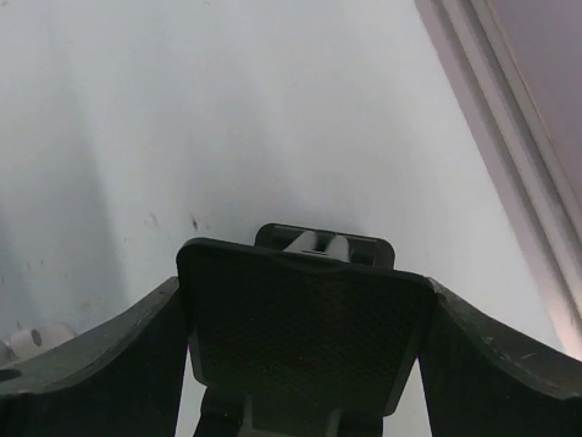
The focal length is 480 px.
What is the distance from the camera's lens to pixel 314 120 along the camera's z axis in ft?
0.931

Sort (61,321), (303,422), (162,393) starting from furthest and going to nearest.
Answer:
(61,321) > (303,422) > (162,393)

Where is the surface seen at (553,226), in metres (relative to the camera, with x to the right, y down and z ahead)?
(0.165, 0.005, 0.294)

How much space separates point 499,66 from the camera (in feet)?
1.082

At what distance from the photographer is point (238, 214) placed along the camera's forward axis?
26.9 centimetres

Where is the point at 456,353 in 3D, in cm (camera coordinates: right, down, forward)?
(3.7, 3.0, 10.4)

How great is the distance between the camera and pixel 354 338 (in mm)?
139

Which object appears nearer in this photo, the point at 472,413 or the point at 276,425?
the point at 472,413

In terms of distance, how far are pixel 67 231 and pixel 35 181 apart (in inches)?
1.36

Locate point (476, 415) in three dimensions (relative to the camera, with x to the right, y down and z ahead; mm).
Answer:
(37, 39, 92)

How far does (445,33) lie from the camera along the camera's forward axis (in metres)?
0.326

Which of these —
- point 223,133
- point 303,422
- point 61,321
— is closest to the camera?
point 303,422

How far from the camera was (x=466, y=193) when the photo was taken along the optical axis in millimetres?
277

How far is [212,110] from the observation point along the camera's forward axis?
283 millimetres

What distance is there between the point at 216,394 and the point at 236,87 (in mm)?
185

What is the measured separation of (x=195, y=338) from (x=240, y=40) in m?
0.207

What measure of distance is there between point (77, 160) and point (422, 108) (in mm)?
204

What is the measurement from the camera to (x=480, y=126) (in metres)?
0.306

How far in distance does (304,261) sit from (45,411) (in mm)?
74

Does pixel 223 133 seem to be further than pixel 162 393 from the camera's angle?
Yes

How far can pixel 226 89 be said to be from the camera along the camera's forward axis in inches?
11.27

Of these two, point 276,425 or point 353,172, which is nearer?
point 276,425

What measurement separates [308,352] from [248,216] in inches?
5.25
